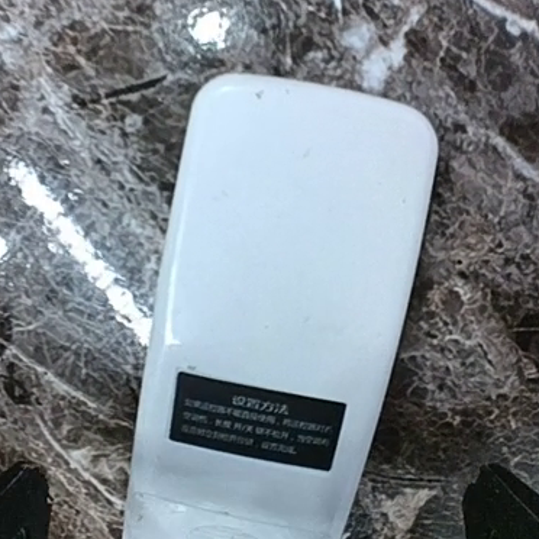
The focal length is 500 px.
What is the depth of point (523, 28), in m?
0.109
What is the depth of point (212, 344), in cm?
10.3
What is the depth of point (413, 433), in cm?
11.7
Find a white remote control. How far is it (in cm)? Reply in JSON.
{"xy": [286, 276], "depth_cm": 10.1}
